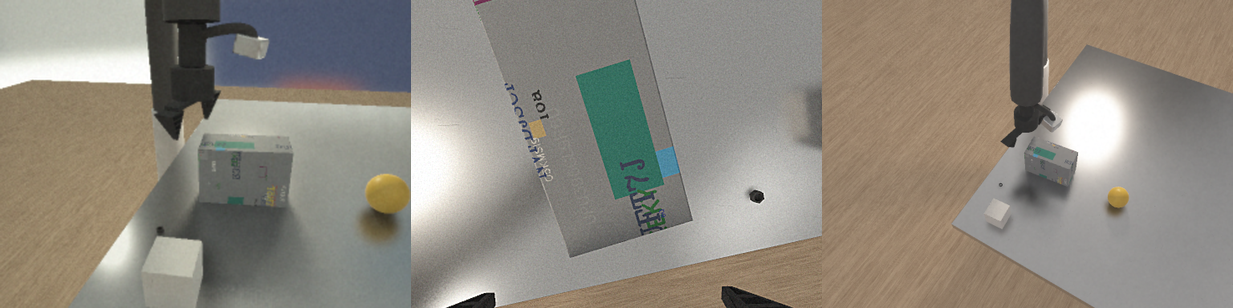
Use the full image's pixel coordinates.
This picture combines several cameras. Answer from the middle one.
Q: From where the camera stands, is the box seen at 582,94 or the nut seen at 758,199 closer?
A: the box
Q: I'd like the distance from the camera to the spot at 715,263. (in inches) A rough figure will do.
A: 47 inches
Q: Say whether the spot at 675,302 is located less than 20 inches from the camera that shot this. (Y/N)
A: N
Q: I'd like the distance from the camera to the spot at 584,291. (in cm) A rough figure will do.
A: 120 centimetres
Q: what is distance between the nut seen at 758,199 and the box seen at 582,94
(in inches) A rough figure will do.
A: 7 inches
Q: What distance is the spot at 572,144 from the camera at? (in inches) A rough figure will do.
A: 5 inches
